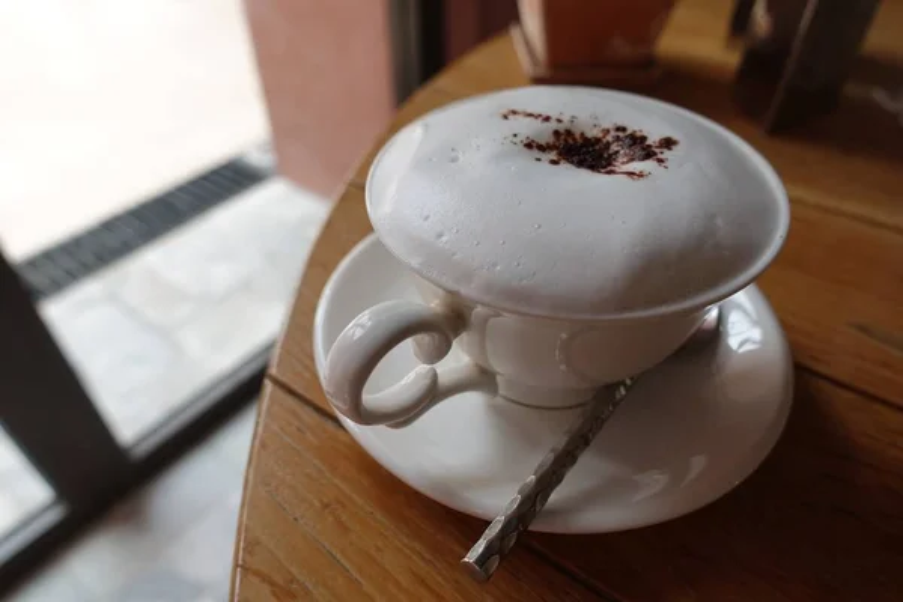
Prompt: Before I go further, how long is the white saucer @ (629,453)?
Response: 5.6 inches

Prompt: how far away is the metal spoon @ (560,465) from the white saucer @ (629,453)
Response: 1.0 inches

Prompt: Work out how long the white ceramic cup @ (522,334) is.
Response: 5.2 inches

